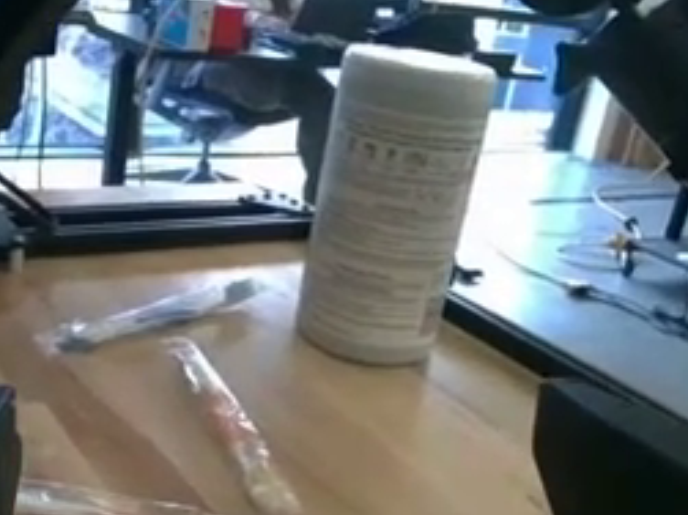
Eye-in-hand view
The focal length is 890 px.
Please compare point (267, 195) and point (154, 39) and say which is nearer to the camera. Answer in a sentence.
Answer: Point (267, 195) and point (154, 39) differ in depth, and the closer of them is point (267, 195).
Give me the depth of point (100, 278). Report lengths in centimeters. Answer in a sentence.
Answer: In this image, the depth of point (100, 278) is roughly 70.3 cm.
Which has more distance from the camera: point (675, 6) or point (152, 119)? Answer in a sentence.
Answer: Given point (152, 119) and point (675, 6), the farther one from the lens is point (152, 119).
